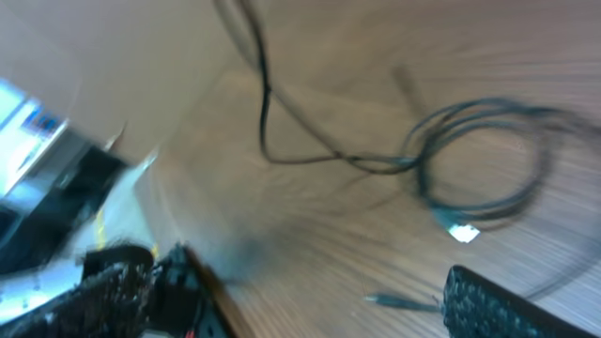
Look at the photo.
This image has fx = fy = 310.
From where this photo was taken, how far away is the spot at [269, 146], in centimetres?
The spot at [269, 146] sits about 55.4 centimetres away.

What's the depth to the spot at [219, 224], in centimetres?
About 52.3 centimetres from the camera.

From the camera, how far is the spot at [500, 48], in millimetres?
Somewhere near 377 millimetres.

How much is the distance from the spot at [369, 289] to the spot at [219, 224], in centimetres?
Looks like 29.6 centimetres.

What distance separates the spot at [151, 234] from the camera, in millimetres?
It's roughly 641 millimetres from the lens.

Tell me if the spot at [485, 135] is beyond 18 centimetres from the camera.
yes

